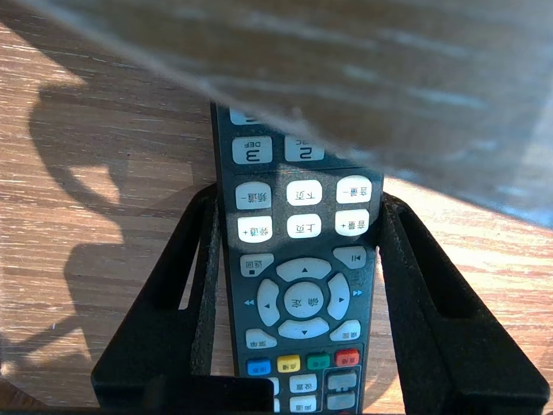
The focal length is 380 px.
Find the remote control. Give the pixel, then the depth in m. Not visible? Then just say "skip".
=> x=303, y=270, 0.121 m
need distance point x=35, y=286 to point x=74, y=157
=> 0.051 m
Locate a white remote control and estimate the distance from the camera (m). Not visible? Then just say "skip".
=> skip
